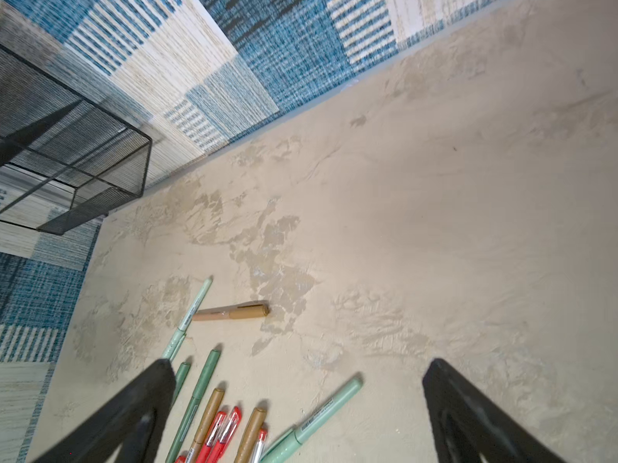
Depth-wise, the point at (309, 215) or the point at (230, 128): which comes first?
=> point at (309, 215)
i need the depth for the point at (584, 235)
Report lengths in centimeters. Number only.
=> 20.9
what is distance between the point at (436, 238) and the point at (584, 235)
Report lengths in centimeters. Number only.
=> 10.3
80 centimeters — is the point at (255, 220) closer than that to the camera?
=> yes
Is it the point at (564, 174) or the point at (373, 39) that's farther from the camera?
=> point at (373, 39)
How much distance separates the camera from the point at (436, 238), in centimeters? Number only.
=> 26.0
